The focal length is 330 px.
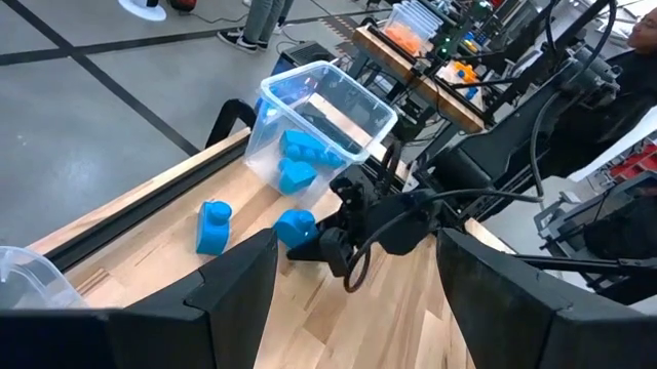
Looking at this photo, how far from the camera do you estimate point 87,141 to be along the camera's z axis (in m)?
1.436

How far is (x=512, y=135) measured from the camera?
41.1cm

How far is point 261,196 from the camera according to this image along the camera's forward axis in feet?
1.758

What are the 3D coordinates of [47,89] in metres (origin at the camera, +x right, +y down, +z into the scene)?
(-1.292, -0.447, 1.502)

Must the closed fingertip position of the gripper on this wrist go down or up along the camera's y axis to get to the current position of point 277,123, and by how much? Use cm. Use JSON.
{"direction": "up", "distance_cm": 11.1}

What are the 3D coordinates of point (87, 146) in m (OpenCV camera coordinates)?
(-1.051, -0.179, 1.425)

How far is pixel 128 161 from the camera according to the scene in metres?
1.478

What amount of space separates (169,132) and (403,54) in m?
1.272

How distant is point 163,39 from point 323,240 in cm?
241.5

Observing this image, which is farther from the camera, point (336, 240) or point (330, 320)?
point (330, 320)

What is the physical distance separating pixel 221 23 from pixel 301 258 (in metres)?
2.954

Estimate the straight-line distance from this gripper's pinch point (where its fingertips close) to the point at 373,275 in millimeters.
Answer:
464

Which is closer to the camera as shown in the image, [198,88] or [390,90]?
[198,88]

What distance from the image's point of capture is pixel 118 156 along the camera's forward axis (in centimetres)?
147.0

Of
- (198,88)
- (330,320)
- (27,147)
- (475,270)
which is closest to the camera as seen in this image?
(475,270)

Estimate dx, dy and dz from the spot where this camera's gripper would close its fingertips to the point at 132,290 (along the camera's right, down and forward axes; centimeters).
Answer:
(-21.9, 9.0, 24.0)

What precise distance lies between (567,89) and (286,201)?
42.7cm

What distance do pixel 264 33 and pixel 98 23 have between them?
1188 mm

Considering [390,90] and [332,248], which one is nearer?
[332,248]

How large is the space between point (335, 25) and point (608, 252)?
12.083 feet

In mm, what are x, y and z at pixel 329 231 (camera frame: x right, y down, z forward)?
(-2, 55, 416)

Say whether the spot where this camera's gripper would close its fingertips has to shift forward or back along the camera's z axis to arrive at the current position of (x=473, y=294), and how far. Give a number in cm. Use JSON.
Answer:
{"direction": "back", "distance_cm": 2.5}

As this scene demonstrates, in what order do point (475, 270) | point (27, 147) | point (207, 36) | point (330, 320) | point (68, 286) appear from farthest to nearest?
point (207, 36), point (27, 147), point (330, 320), point (68, 286), point (475, 270)

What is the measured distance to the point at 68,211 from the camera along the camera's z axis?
1205 millimetres

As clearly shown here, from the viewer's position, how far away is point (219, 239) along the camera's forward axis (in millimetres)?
410

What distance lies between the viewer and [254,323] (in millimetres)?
82

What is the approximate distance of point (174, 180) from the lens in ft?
1.489
